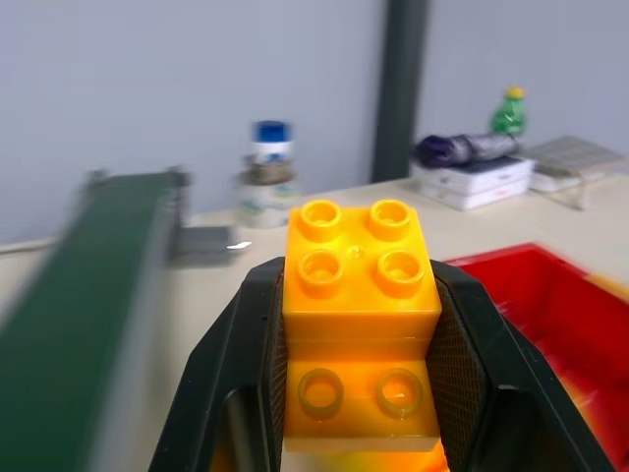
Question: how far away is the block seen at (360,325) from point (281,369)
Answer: approx. 0.017 m

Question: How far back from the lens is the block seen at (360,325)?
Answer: approx. 0.077 m

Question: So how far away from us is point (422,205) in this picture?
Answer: approx. 0.620 m

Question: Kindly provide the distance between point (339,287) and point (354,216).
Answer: approx. 0.022 m

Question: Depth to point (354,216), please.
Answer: approx. 0.093 m

